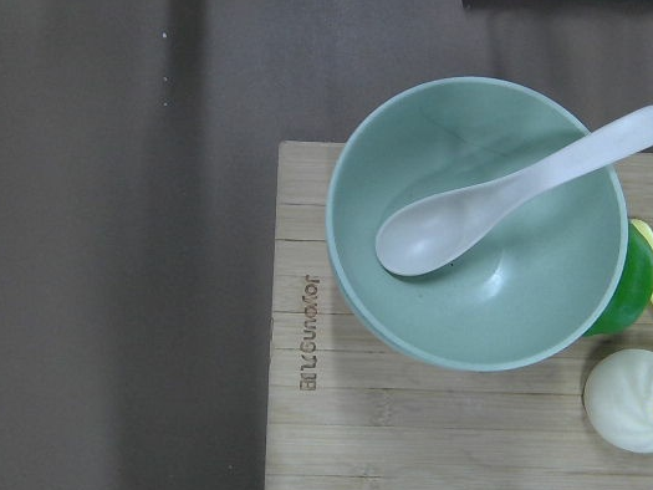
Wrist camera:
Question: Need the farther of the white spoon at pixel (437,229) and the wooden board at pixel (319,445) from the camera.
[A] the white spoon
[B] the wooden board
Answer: B

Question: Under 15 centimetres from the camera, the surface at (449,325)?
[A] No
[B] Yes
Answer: A

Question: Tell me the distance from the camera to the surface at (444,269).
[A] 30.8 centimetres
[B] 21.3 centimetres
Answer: A

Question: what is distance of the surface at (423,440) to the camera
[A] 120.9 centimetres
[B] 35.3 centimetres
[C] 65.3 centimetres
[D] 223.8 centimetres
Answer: B

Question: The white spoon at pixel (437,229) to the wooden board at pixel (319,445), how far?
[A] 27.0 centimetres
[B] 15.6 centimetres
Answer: B

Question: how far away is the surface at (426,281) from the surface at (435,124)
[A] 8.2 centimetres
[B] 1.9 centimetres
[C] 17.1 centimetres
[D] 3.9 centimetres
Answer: A

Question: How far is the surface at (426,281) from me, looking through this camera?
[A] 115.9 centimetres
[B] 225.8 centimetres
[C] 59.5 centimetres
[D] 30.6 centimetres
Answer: D

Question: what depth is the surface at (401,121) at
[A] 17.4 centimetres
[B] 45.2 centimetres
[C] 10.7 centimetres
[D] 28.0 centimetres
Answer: D

